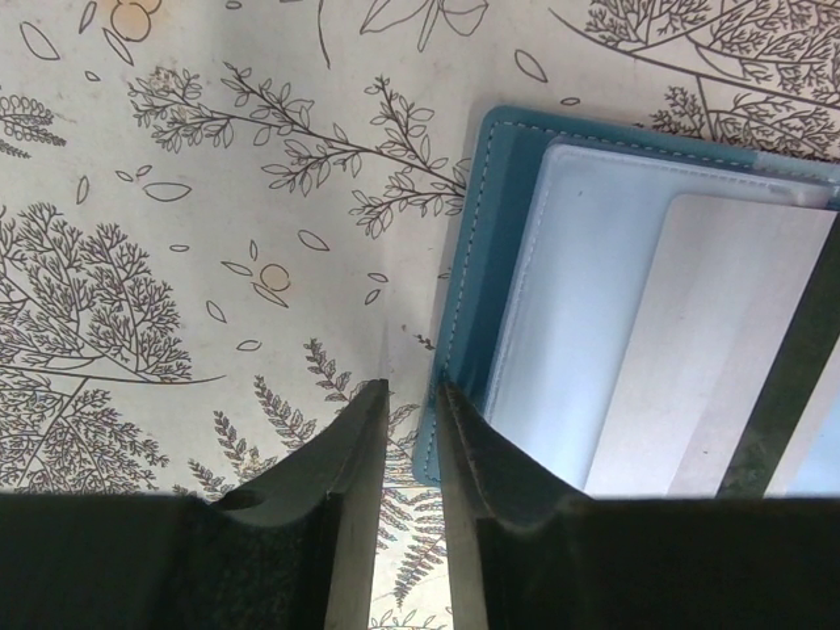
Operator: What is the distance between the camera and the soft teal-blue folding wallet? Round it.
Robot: around 12cm
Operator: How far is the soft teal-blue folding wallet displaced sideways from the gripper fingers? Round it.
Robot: 2cm right
